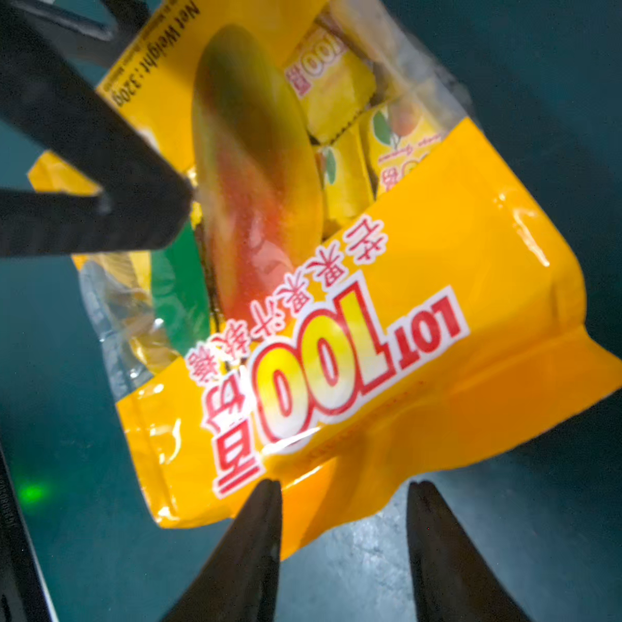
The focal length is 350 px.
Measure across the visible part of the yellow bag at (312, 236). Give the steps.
Physical size ≈ 13.5 cm
Opposite edges: (101, 338), (494, 150)
Size in pixels = √((494 − 101)² + (338 − 150)²) = 436 px
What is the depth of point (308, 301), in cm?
9.6
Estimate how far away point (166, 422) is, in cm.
11.0
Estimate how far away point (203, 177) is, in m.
0.111
